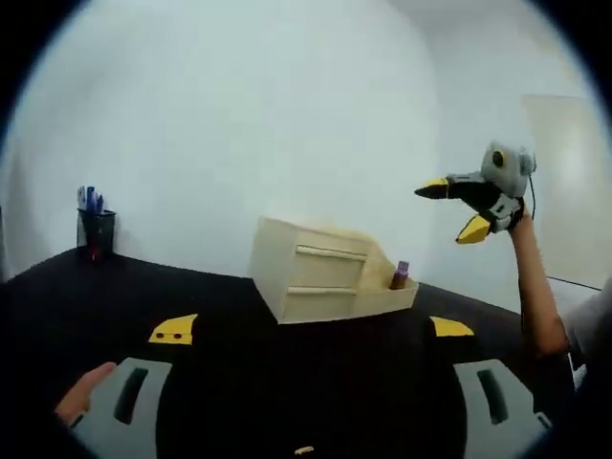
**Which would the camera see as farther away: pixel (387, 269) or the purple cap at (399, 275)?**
pixel (387, 269)

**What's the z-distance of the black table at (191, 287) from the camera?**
0.308 m

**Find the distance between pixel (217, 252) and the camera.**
0.414 m

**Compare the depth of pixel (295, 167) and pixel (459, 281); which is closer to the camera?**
pixel (295, 167)

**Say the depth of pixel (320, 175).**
0.509 m

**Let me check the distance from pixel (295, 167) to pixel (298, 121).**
0.124 m

